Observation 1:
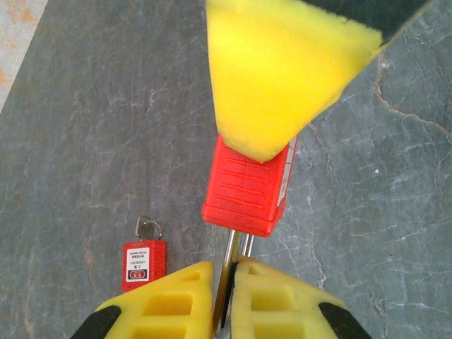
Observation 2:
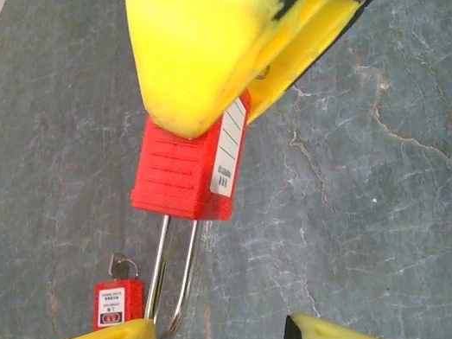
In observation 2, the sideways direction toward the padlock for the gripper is left.
